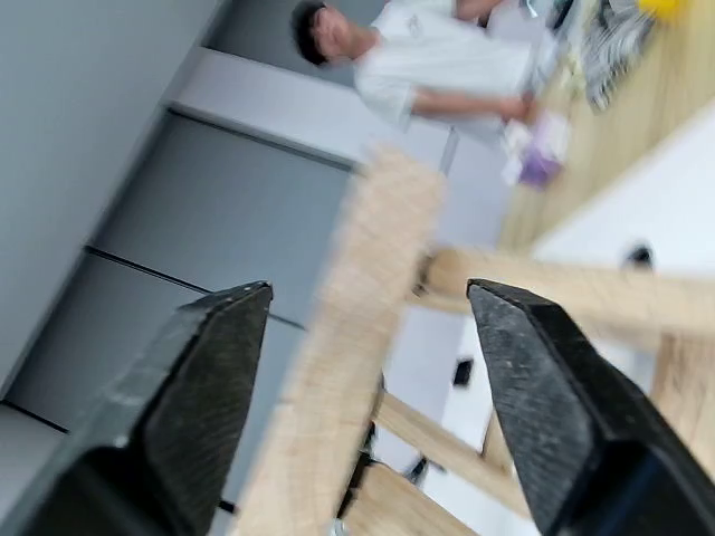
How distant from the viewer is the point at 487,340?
3.56 inches

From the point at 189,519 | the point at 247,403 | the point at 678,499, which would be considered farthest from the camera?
the point at 247,403

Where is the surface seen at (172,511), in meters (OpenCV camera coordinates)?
(-0.034, 0.042, 0.060)

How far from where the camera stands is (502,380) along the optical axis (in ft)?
0.26

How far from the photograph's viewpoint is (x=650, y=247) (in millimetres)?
332

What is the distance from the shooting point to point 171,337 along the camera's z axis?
66 millimetres

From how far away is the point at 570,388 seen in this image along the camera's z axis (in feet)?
0.19

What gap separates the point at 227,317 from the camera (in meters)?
0.07

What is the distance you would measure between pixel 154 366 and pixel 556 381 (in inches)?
2.78

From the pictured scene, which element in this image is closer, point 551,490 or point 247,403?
point 551,490

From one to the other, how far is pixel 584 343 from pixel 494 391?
29 mm

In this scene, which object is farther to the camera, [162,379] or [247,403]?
[247,403]

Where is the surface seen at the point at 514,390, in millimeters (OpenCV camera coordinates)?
(33, 25, 74)

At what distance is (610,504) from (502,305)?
0.04 m

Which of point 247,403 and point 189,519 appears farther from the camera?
point 247,403

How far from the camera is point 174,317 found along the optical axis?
71 mm

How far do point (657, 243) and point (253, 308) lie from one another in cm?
38.9

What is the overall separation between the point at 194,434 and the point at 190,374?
0.01 meters

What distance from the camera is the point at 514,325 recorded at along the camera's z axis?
75mm

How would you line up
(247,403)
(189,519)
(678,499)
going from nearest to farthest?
(678,499), (189,519), (247,403)

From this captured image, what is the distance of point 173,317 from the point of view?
0.232 ft

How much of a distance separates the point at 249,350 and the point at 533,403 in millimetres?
66

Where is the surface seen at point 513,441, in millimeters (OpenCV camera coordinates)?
(33, 36, 75)
